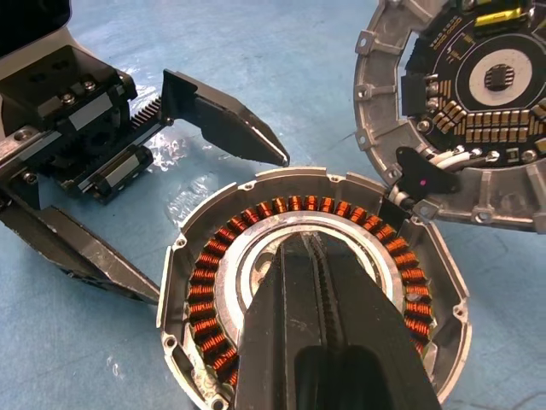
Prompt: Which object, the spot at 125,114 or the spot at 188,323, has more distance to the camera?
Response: The spot at 125,114

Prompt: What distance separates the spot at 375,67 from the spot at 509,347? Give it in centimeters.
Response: 11.6 cm

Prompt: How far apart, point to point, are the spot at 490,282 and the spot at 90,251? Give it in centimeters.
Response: 16.6 cm

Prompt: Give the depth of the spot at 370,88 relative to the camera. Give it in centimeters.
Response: 12.4 cm

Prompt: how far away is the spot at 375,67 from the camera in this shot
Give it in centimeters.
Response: 12.2 cm

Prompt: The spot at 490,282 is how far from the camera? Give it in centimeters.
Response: 14.1 cm

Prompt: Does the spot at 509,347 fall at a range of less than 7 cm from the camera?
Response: No

